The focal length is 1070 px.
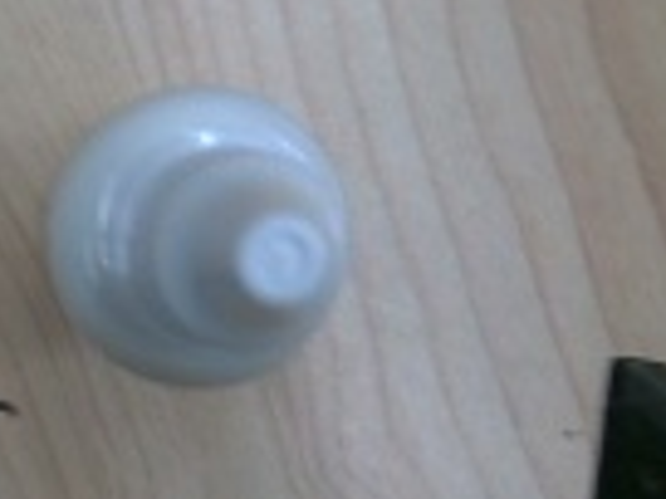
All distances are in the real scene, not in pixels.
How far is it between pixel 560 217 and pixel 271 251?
85 millimetres

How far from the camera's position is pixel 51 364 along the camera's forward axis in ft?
0.49

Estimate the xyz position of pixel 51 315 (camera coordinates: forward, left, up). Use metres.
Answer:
(0.150, 0.041, -0.009)

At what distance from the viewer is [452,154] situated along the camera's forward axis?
0.16 meters

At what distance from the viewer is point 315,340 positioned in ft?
0.53

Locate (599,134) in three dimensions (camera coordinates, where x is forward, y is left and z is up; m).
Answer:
(0.170, -0.040, 0.017)

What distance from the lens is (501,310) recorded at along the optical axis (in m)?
0.17

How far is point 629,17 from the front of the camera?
170 millimetres

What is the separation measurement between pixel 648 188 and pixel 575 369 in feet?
0.10

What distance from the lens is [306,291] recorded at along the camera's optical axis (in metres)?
0.10

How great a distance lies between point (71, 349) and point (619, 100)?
0.297ft

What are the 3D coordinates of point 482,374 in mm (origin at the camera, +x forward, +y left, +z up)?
(168, -23, -20)

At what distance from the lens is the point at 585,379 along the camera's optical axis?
0.566ft

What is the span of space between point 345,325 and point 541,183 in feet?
0.12

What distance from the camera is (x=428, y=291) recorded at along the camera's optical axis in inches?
6.48

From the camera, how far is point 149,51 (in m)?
0.15
